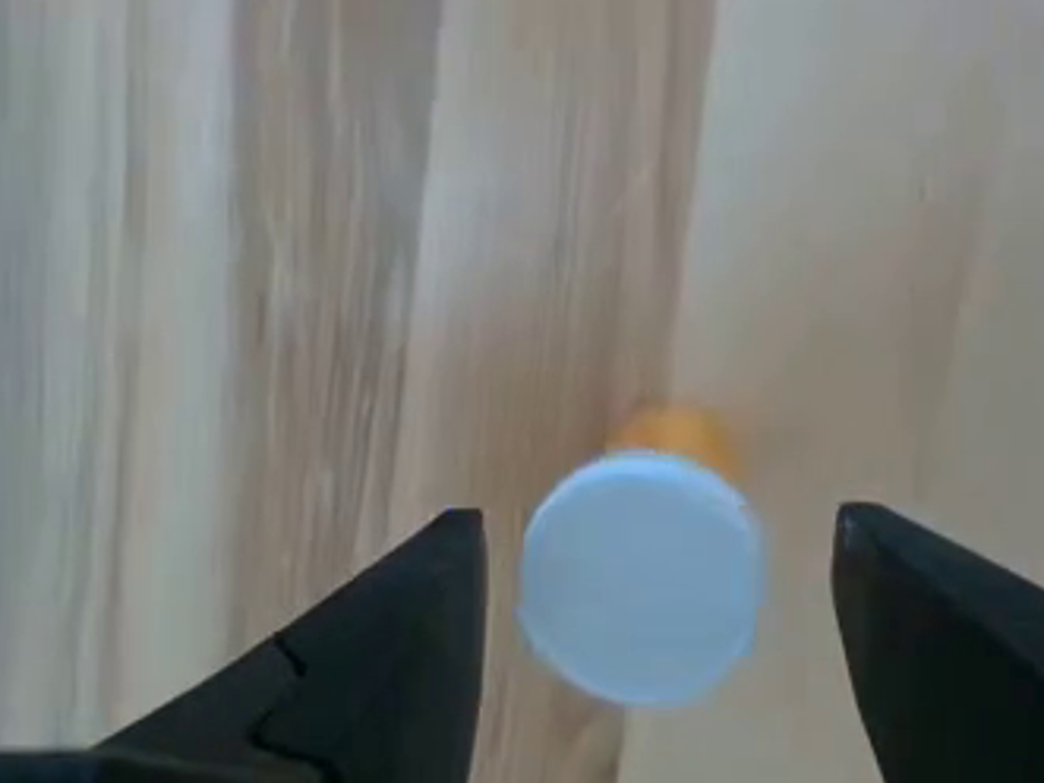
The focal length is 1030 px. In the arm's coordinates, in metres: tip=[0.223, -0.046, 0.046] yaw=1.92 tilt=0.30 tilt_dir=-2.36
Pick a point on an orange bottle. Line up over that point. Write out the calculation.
Orange bottle: pixel (645, 573)
Where the gripper would land: (659, 554)
Error right in the picture ≈ -0.002 m
Error up in the picture ≈ -0.002 m
Picture right, in the arm's axes = (cos(yaw), sin(yaw)) = (cos(1.92), sin(1.92)) = (-0.342, 0.940)
Picture up, in the arm's axes = (-sin(yaw), cos(yaw)) = (-0.940, -0.342)
Move = error right · picture right + error up · picture up = -0.002 · (-0.342, 0.940) + (-0.002) · (-0.940, -0.342) = (0.003, -0.001) m
New position = tip + move = (0.223, -0.046) + (0.003, -0.001) = (0.226, -0.047) m
Distance to move = √(0.003² + (-0.001)²) = 0.003 m
Lined up before the move (within 0.02 m)? 0.003 < 0.02, so yes
